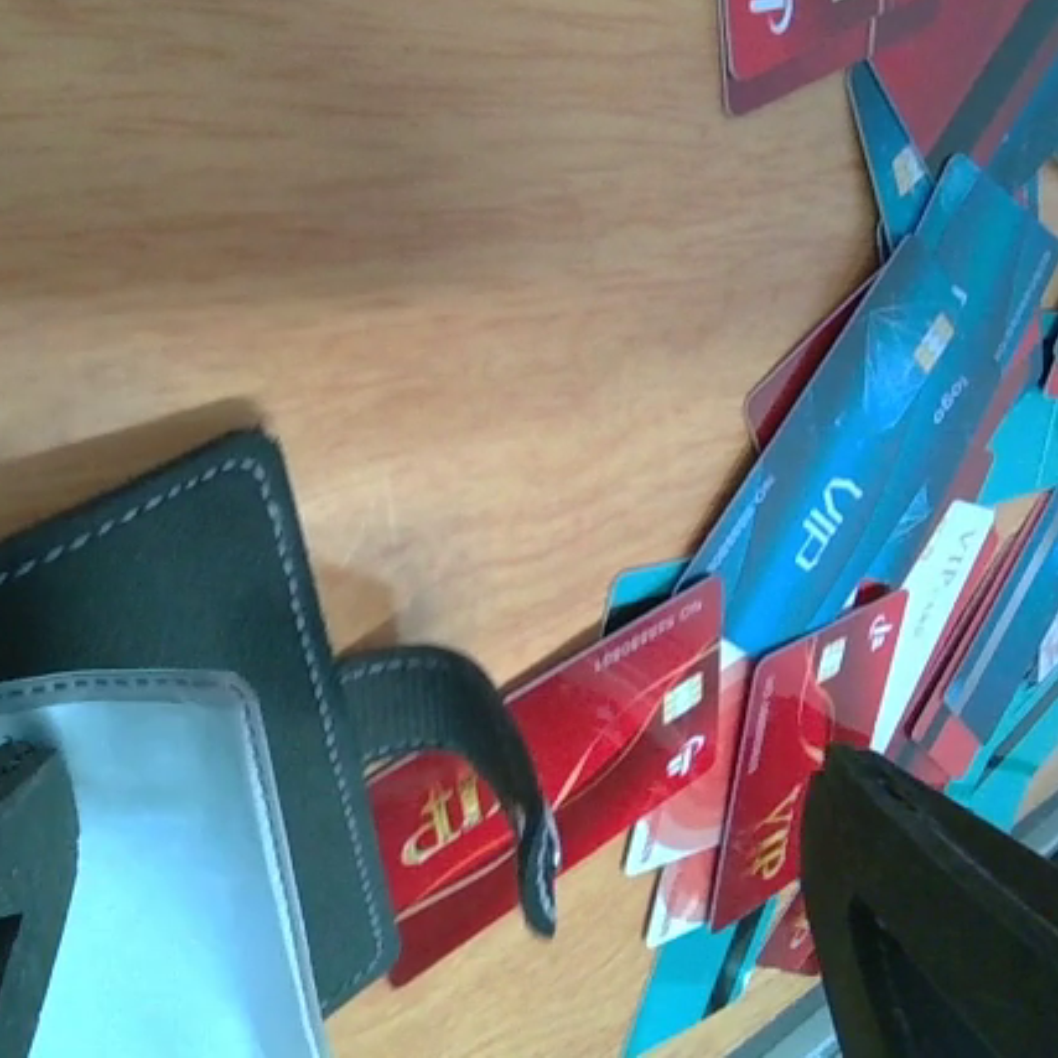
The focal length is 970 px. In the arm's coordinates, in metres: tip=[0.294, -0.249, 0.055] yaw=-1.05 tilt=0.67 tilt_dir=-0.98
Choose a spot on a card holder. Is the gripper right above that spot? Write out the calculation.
Card holder: pixel (177, 573)
Where the gripper would land: (251, 626)
Gap right in the picture ≈ -0.009 m
Gap up in the picture ≈ 0.011 m
Picture right, in the arm's axes = (cos(yaw), sin(yaw)) = (cos(-1.05), sin(-1.05)) = (0.498, -0.867)
Picture up, in the arm's axes = (-sin(yaw), cos(yaw)) = (0.867, 0.498)
Move = gap right × picture right + gap up × picture up = -0.009 × (0.498, -0.867) + 0.011 × (0.867, 0.498) = (0.005, 0.013) m
New position = tip + move = (0.294, -0.249) + (0.005, 0.013) = (0.299, -0.236) m
Length of the move = √(0.005² + 0.013²) = 0.014 m
Lined up (within 0.02 m)? 0.014 < 0.02, so yes
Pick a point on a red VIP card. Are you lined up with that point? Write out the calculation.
Red VIP card: pixel (618, 722)
Where the gripper would land: (251, 626)
Gap right in the picture ≈ 0.075 m
Gap up in the picture ≈ -0.051 m
Picture right, in the arm's axes = (cos(yaw), sin(yaw)) = (cos(-1.05), sin(-1.05)) = (0.498, -0.867)
Picture up, in the arm's axes = (-sin(yaw), cos(yaw)) = (0.867, 0.498)
Move = gap right × picture right + gap up × picture up = 0.075 × (0.498, -0.867) + (-0.051) × (0.867, 0.498) = (-0.007, -0.090) m
New position = tip + move = (0.294, -0.249) + (-0.007, -0.090) = (0.287, -0.339) m
Length of the move = √((-0.007)² + (-0.090)²) = 0.090 m
Lined up (within 0.02 m)? 0.090 ≥ 0.02, so no
